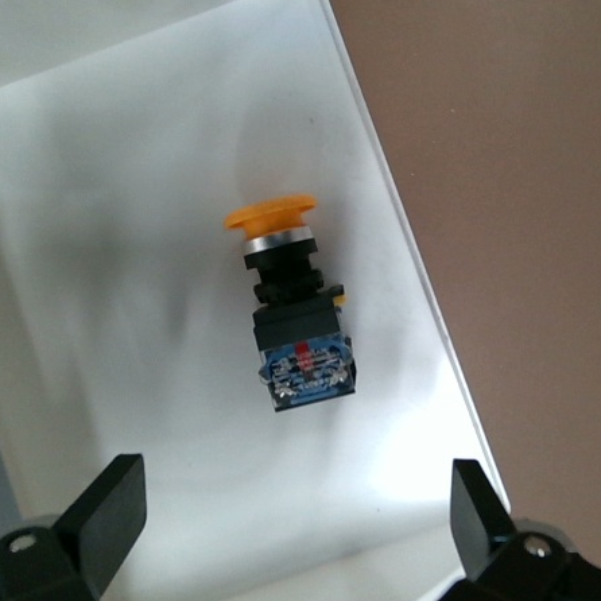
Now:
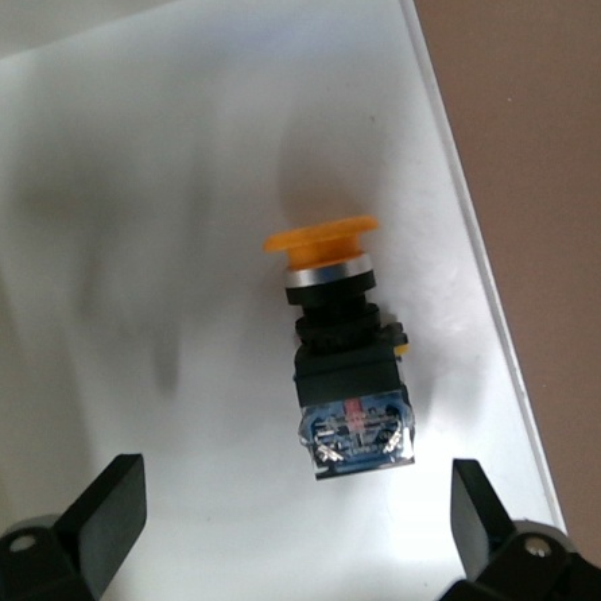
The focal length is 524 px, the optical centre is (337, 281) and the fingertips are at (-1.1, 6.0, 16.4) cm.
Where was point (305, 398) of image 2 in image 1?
[262, 343]
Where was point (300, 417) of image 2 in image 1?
[260, 360]
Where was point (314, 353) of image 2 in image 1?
[268, 307]
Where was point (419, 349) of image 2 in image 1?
[359, 306]
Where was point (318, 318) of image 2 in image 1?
[270, 277]
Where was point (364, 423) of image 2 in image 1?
[312, 362]
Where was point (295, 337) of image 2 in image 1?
[255, 300]
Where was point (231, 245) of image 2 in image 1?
[199, 228]
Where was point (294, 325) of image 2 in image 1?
[253, 289]
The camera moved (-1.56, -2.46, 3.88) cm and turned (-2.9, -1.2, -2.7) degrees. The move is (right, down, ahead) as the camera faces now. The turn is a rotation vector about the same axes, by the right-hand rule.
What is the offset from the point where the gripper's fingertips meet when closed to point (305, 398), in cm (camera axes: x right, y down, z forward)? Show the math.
Same point in image 1: (262, 343)
Lens distortion: small
Without the rotation = (262, 343) rotated by (2.9, 1.2, 2.7) degrees = (271, 313)
Shift in y = 313 - 398 = -85 px
Pixels from centre = 313 - 281 = 32 px
Depth = (focal length * move down - pixels from centre * move ahead) / shift = (524 * (-2.46) - 32 * 3.88) / (-85) = (-1289.04 - 124.16) / (-85) = -1413.2 / (-85) = 16.6 cm
Right of the camera = (x - centre x) * depth / focal length = (305 - 337) * 16.6 / 524 = -1.0 cm
Down from the camera = (y - centre y) * depth / focal length = (398 - 281) * 16.6 / 524 = 3.7 cm
Offset = (right, down, depth) - fingertips = (-1.0, 3.7, 16.6) - (-1.1, 6.0, 16.4) = (0.1, -2.3, 0.2) cm
Between the fingers? no
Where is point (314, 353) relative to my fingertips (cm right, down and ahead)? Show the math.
Same point in image 1: (268, 307)
Lens distortion: small
Without the rotation = (268, 307) rotated by (2.9, 1.2, 2.7) degrees = (279, 277)
Shift in y = 277 - 353 = -76 px
Pixels from centre = 277 - 281 = -4 px
Depth = (focal length * move down - pixels from centre * move ahead) / shift = (524 * (-2.46) - (-4) * 3.88) / (-76) = (-1289.04 - (-15.52)) / (-76) = -1273.52 / (-76) = 16.8 cm
Right of the camera = (x - centre x) * depth / focal length = (314 - 337) * 16.8 / 524 = -0.7 cm
Down from the camera = (y - centre y) * depth / focal length = (353 - 281) * 16.8 / 524 = 2.3 cm
Offset = (right, down, depth) - fingertips = (-0.7, 2.3, 16.8) - (-1.1, 6.0, 16.4) = (0.4, -3.7, 0.4) cm
Between the fingers? no
